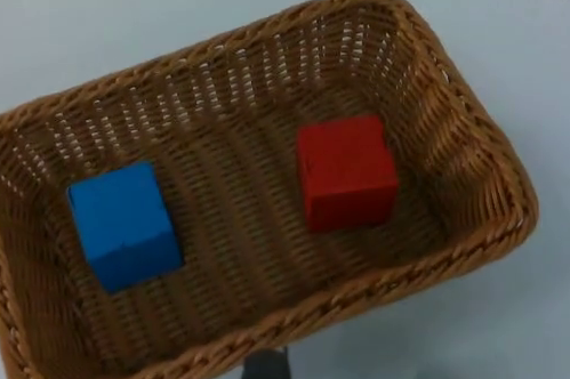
The estimated width of the blue cube @ x=119, y=208 is 0.048 m.
In this image, the depth of the basket is roughly 0.453 m.
The red cube @ x=347, y=170 is roughly 0.052 m across.
